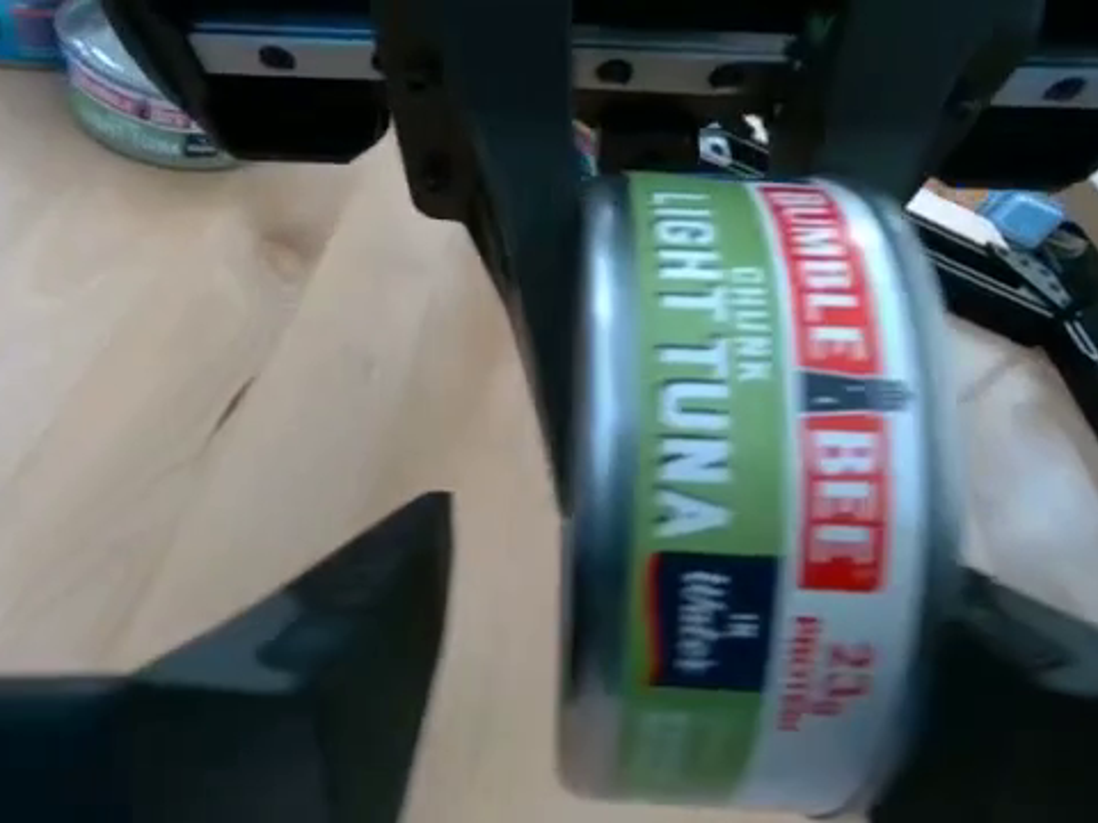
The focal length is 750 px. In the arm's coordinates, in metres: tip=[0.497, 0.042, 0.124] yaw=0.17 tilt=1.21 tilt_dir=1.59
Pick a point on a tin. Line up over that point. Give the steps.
Tin: at (753, 478)
Spot straight below the gripper: (608, 538)
Gap right in the picture ≈ -0.003 m
Gap up in the picture ≈ -0.020 m (as if seen from straight overhead; perspective puts the point's pixel above the landing spot)
Picture right, in the arm's axes = (cos(yaw), sin(yaw)) = (cos(0.17), sin(0.17)) = (0.986, 0.169)
Picture up, in the arm's axes = (-sin(yaw), cos(yaw)) = (-0.169, 0.986)
Move = gap right * picture right + gap up * picture up = -0.003 * (0.986, 0.169) + (-0.020) * (-0.169, 0.986) = (0.000, -0.020) m
New position = tip + move = (0.497, 0.042) + (0.000, -0.020) = (0.497, 0.022) m
Length of the move = sqrt(0.000^2 + (-0.020)^2) = 0.02000 m
Lined up before the move (within 0.02 m)? 0.02000 >= 0.02, so no
